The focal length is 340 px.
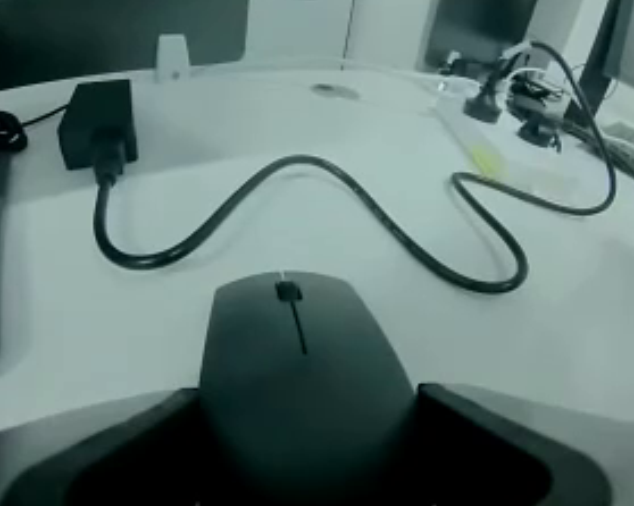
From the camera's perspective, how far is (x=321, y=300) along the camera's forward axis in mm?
134

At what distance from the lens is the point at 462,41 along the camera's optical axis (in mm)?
674

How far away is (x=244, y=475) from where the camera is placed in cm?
8.7

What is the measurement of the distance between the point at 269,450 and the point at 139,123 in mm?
284

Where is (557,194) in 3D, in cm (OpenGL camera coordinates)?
(21.8, 5.1, -27.2)

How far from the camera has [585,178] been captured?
0.344 meters

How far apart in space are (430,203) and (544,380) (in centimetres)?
13.8

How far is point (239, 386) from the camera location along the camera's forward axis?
104 mm

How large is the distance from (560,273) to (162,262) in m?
0.226

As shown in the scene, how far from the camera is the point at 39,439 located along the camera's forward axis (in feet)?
0.210

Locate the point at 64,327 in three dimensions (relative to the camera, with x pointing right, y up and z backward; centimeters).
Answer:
(-9.9, -3.1, -11.6)

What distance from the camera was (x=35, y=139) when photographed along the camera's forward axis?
0.733 feet

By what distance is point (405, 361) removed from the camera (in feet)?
0.441

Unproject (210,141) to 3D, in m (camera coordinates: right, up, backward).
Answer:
(-0.085, 0.089, -0.258)

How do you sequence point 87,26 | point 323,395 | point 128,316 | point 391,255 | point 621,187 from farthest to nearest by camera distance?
point 621,187
point 87,26
point 391,255
point 128,316
point 323,395

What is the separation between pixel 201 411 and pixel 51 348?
6.5cm

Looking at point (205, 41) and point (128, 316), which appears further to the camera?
point (205, 41)

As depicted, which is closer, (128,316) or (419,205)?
(128,316)

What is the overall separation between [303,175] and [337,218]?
0.168 feet

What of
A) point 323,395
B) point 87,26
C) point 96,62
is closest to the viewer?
point 323,395

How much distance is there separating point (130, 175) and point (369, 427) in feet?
0.662

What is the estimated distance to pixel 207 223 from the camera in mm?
148
